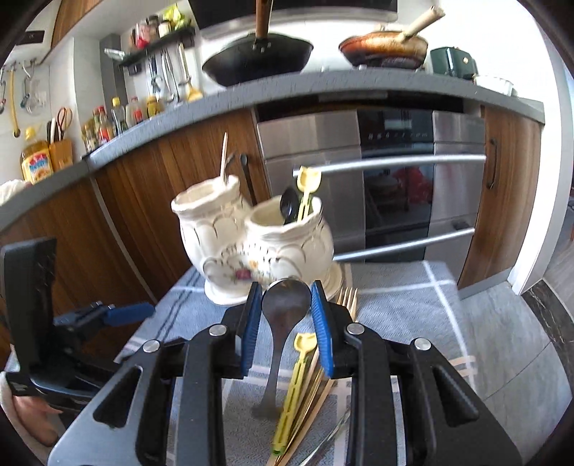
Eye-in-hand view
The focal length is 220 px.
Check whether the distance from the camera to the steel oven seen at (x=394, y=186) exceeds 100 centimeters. no
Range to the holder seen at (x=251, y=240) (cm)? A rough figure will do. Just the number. 22
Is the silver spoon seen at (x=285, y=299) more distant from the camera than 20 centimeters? no
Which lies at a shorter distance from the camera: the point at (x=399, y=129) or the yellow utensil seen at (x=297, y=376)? yellow utensil seen at (x=297, y=376)
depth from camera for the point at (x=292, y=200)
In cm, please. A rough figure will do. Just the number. 24
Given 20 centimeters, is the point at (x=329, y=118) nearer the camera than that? no
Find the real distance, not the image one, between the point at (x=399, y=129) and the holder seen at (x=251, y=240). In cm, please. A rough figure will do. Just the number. 39
